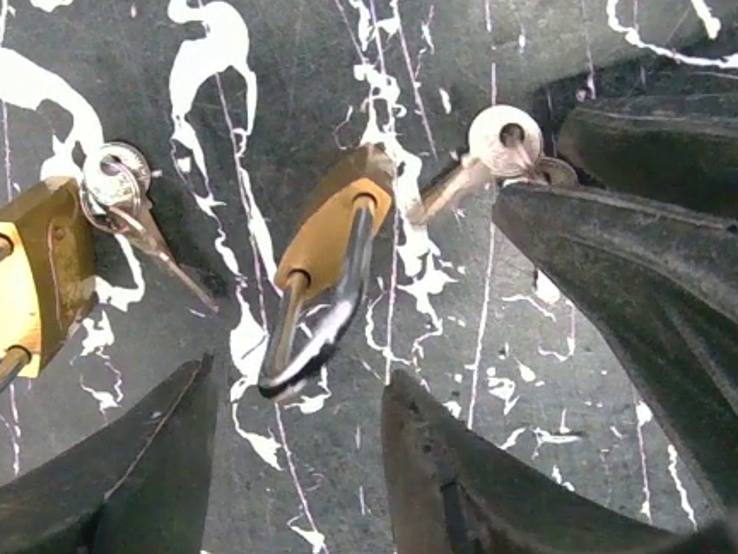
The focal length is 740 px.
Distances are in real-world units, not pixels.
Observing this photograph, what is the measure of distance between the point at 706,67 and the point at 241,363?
12.4 centimetres

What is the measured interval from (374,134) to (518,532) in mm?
110

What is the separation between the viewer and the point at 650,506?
0.659 ft

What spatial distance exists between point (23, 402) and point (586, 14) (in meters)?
0.17

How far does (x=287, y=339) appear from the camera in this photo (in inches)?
5.24

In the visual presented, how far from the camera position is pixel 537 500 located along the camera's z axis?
79 millimetres

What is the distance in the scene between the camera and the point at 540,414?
190mm

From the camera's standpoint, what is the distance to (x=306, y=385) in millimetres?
190

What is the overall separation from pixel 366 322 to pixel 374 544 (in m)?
0.07

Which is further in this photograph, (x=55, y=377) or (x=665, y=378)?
(x=55, y=377)

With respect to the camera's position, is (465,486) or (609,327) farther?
(609,327)

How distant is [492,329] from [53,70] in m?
0.12

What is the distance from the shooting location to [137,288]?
0.18m

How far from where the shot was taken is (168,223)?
0.17m

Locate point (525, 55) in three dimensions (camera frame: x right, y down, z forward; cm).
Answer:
(3.1, -4.5, 15.3)

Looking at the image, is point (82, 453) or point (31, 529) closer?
point (31, 529)

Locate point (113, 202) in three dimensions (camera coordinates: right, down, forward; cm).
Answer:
(-5.9, -1.7, 16.7)

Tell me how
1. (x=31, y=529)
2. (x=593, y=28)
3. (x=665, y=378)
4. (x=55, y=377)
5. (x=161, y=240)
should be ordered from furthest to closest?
(x=55, y=377)
(x=161, y=240)
(x=593, y=28)
(x=665, y=378)
(x=31, y=529)

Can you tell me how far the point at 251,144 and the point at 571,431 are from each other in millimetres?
107

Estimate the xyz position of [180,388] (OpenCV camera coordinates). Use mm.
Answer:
(-31, 18, 118)

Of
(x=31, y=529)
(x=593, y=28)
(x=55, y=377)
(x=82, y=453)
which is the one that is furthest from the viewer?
(x=55, y=377)

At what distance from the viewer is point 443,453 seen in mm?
96

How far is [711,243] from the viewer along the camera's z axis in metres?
0.10
